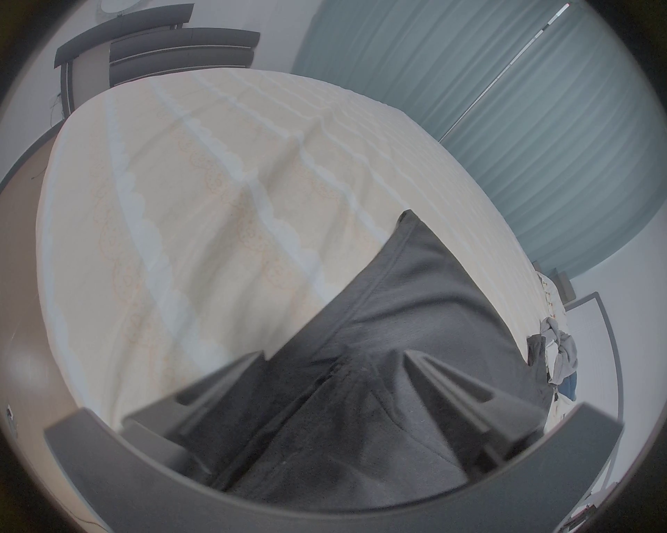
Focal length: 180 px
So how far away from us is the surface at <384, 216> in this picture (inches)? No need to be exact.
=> Roughly 7 inches
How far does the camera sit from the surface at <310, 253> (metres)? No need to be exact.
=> Roughly 0.12 metres
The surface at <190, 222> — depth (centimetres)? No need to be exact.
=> Roughly 9 centimetres
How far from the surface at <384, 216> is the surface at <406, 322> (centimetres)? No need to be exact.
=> Roughly 10 centimetres
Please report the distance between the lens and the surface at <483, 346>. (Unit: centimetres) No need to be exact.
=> Roughly 15 centimetres
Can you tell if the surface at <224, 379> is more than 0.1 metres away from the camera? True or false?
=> False
